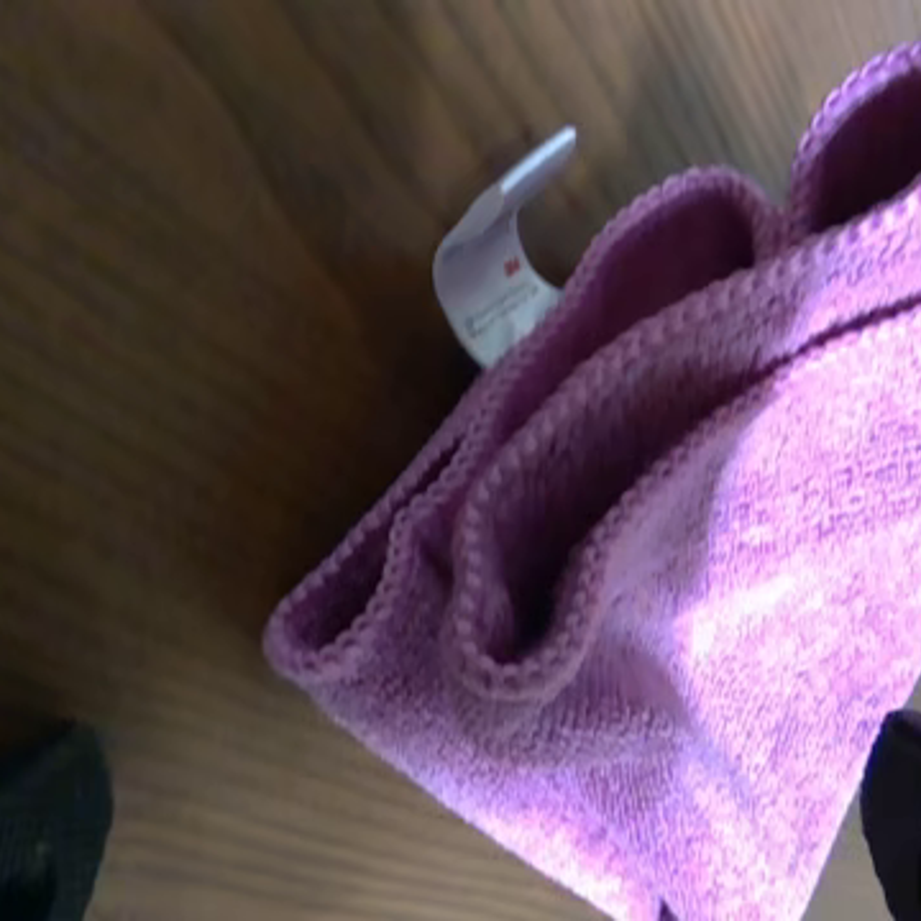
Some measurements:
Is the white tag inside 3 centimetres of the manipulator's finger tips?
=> no
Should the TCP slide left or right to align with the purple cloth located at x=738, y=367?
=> To bring the tool in line with the purple cloth, nudge it right.
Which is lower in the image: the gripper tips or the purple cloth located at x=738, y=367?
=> The gripper tips are lower in the image.
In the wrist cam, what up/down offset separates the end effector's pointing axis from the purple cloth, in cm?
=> Measured in the wrist cam image, the purple cloth's vertical distance from the end effector's aim line is 3.6 centimetres up.
